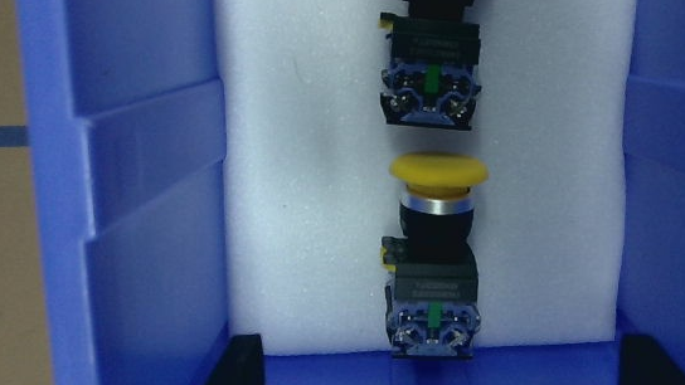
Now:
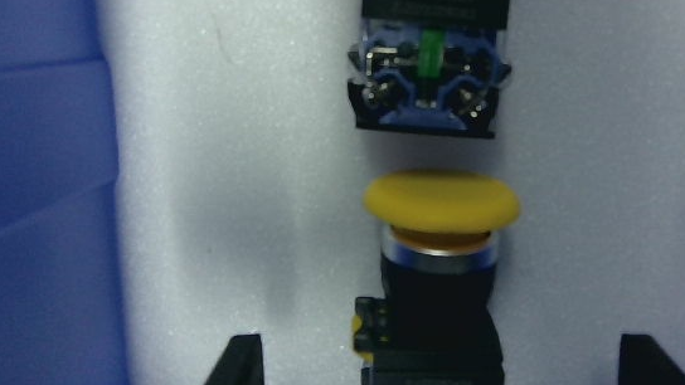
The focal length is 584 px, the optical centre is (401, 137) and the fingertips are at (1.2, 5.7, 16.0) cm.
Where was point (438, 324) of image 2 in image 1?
[436, 248]
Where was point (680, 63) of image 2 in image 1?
[596, 83]
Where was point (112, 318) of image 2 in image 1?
[218, 252]
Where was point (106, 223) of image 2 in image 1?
[217, 188]
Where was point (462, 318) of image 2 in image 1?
[451, 245]
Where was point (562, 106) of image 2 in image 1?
[518, 110]
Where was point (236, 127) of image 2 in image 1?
[304, 124]
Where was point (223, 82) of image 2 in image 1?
[297, 94]
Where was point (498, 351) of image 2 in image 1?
[473, 265]
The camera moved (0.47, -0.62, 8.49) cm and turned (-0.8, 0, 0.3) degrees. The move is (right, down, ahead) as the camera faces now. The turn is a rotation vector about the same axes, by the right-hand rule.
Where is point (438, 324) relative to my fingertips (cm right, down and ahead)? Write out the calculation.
Match in image 1: (436, 248)
Lens distortion: small
With the camera's turn undone = (436, 248) rotated by (0.8, 0, -0.3) degrees = (436, 239)
Shift in y = 239 - 324 = -85 px
Pixels from centre = 239 - 137 = 102 px
Depth = (focal length * move down - pixels from centre * move ahead) / shift = (584 * (-0.62) - 102 * 8.49) / (-85) = (-362.08 - 865.98) / (-85) = -1228.06 / (-85) = 14.4 cm
Right of the camera = (x - centre x) * depth / focal length = (438 - 401) * 14.4 / 584 = 0.9 cm
Down from the camera = (y - centre y) * depth / focal length = (324 - 137) * 14.4 / 584 = 4.6 cm
Offset = (right, down, depth) - fingertips = (0.9, 4.6, 14.4) - (1.2, 5.7, 16.0) = (-0.3, -1.1, -1.6) cm
Would closing now pinch that exact spot? maybe
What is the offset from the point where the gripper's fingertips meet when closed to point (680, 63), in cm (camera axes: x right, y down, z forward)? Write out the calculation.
Match in image 1: (596, 83)
Lens distortion: small
With the camera's turn undone = (596, 83) rotated by (0.8, 0, -0.3) degrees = (596, 74)
Shift in x = 596 - 680 = -84 px
Pixels from centre = 596 - 401 = 195 px
Depth = (focal length * move right - pixels from centre * move ahead) / shift = (584 * 0.47 - 195 * 8.49) / (-84) = (274.48 - 1655.55) / (-84) = -1381.07 / (-84) = 16.4 cm
Right of the camera = (x - centre x) * depth / focal length = (680 - 401) * 16.4 / 584 = 7.8 cm
Down from the camera = (y - centre y) * depth / focal length = (63 - 137) * 16.4 / 584 = -2.1 cm
Offset = (right, down, depth) - fingertips = (7.8, -2.1, 16.4) - (1.2, 5.7, 16.0) = (6.6, -7.8, 0.4) cm
Would closing now pinch that exact spot? no
